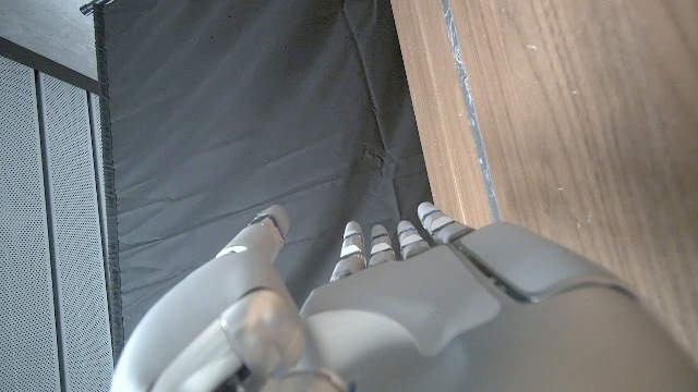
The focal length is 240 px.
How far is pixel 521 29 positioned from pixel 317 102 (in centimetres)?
46.9

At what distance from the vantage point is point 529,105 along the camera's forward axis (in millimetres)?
162

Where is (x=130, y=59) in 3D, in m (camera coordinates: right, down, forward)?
(-0.629, -0.388, 0.715)

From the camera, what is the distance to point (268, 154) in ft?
1.929

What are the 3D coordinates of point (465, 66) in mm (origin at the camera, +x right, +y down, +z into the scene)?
(122, -125, 243)

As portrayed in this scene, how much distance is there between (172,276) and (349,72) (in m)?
0.633

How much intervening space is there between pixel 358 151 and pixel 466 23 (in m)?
0.332

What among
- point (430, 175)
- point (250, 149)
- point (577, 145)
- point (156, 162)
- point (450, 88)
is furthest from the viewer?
point (156, 162)

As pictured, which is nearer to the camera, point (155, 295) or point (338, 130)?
point (338, 130)

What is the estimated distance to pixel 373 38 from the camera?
56.4 cm

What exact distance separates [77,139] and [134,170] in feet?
2.867

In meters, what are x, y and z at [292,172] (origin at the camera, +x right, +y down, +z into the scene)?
(-0.120, -0.065, 0.570)

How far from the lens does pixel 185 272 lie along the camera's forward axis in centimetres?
60.4

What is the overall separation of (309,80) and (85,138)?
1327 mm

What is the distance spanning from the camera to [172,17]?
69.3cm

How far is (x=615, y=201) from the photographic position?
11.6 cm

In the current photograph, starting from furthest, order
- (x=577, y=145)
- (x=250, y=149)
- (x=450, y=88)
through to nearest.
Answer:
(x=250, y=149), (x=450, y=88), (x=577, y=145)

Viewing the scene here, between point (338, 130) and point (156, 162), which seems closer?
point (338, 130)

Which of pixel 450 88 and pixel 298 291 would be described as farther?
pixel 298 291

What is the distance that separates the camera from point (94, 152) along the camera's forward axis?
3.968 feet

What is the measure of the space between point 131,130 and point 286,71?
0.483 meters

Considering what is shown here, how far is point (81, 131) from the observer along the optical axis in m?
1.177

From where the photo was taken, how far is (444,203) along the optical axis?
1.368 ft
